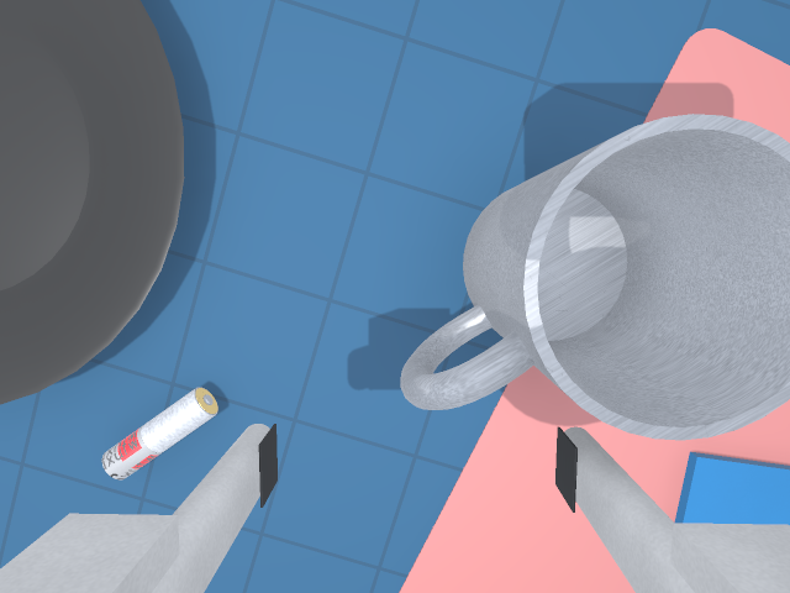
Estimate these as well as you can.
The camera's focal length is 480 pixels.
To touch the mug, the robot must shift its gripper 88 millimetres to the right, 46 millimetres up and 56 millimetres forward.
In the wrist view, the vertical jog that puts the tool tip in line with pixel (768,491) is 44 millimetres down.
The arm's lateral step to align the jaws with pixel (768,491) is 154 millimetres to the right.
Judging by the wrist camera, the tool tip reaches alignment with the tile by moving down.
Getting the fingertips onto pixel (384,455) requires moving 13 millimetres to the left, 32 millimetres down and 68 millimetres forward.
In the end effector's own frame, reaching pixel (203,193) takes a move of 89 millimetres to the left, 83 millimetres up and 67 millimetres forward.
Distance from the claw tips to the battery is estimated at 118 millimetres.
